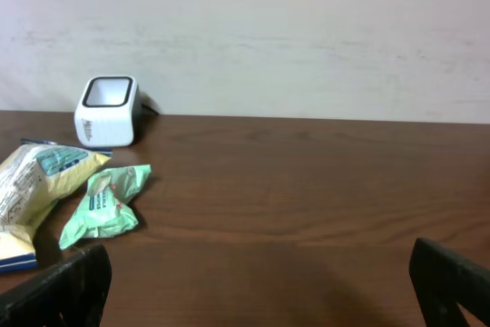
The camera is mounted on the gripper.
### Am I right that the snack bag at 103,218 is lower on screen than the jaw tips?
no

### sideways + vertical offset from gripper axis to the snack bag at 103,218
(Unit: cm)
left 15.7 cm, down 10.7 cm

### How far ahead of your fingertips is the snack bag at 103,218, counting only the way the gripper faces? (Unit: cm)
17.8 cm

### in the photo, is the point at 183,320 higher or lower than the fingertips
lower

